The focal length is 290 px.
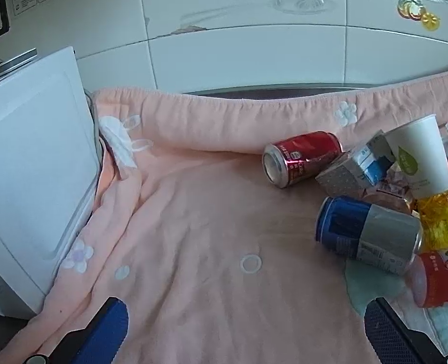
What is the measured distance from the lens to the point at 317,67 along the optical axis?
46.4 cm

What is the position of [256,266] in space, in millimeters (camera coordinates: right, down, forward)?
(35, 93, 314)

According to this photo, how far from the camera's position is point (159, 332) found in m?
0.255

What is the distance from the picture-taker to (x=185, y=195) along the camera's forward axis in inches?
17.10

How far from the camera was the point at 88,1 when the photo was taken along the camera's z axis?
39.0cm

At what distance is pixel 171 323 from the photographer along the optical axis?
0.863 feet

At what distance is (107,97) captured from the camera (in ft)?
1.519

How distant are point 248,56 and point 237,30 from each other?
4.9cm

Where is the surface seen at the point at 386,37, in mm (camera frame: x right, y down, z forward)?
(278, -266, 420)

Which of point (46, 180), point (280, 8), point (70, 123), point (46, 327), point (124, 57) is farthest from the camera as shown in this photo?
point (124, 57)

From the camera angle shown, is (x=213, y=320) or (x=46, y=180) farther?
(x=46, y=180)

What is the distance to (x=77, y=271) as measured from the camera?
0.309m

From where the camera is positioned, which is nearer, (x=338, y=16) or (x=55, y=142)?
(x=55, y=142)

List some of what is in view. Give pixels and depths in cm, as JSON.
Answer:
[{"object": "wall tiles", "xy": [101, 12], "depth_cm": 40.5}, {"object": "white microwave", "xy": [5, 195], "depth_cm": 23.9}]

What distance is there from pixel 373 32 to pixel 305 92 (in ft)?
0.566

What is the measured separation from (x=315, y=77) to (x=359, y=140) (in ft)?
0.435

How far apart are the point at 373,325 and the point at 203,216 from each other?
31.2 centimetres

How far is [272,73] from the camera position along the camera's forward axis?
0.474 m
